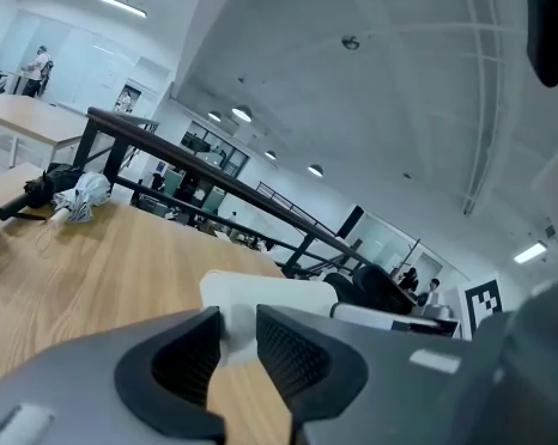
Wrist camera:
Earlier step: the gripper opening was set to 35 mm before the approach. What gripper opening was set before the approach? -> 35 mm
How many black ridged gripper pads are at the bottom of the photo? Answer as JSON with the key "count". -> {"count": 2}
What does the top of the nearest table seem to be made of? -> It seems to be made of light-coloured wood or a wood-look laminate.
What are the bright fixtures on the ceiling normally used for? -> lighting the room
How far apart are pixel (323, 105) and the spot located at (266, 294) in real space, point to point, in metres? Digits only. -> 4.50
